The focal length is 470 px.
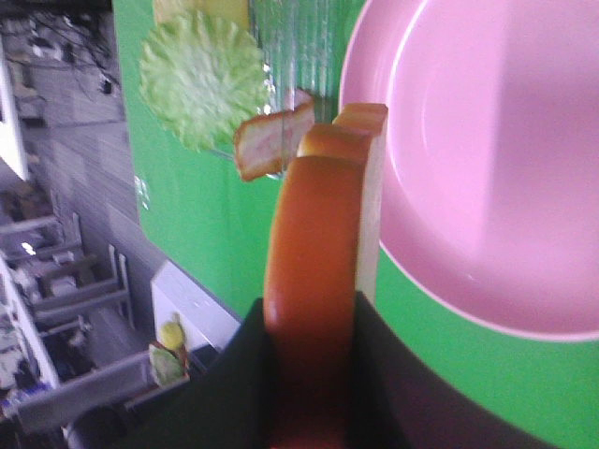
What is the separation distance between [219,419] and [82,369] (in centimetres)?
449.6

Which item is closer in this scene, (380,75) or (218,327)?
(380,75)

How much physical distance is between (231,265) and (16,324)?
9.382 feet

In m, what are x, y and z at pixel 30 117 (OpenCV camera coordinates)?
(-0.992, -0.335, 1.746)

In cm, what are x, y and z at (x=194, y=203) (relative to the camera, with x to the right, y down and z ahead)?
(-12.9, -0.6, 57.6)

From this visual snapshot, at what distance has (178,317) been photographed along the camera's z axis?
4.251 feet

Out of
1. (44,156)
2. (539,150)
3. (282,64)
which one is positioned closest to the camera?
(539,150)

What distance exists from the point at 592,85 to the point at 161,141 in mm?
496

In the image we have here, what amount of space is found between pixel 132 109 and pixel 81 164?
2729 mm

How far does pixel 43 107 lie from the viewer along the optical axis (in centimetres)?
336.2

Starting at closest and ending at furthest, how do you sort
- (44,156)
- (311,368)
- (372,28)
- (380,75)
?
(311,368), (372,28), (380,75), (44,156)

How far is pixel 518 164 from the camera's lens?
26.1 cm

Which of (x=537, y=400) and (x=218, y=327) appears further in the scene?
(x=218, y=327)

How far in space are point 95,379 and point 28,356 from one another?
1.579 meters

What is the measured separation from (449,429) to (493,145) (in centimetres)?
23.6

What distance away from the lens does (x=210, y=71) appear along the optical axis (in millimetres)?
393

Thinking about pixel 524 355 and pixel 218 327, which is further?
pixel 218 327

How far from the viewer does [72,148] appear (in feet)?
10.443

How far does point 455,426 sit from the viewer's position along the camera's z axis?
6.4 cm

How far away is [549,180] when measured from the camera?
0.821ft

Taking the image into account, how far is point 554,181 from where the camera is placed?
248mm

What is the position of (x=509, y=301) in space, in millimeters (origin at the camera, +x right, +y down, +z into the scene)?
(117, 52, 263)

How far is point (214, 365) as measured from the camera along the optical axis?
0.086 metres
